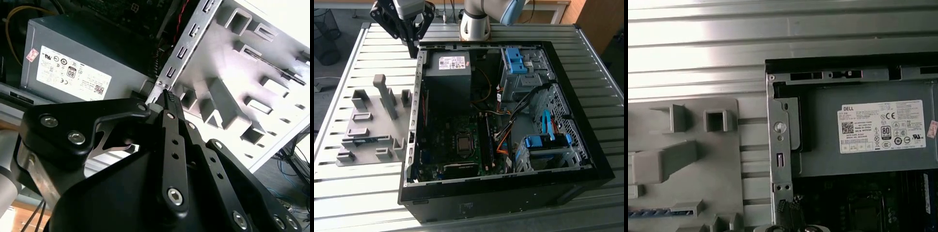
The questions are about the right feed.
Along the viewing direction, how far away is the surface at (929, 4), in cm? That's 39.4 cm.
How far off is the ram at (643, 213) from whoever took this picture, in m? The depth is 0.349 m.
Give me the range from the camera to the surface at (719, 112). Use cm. About 33.6 cm from the camera.
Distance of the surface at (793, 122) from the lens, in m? Depth: 0.211 m.
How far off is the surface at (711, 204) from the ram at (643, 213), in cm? approx 9.4 cm
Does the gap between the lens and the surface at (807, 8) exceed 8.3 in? yes
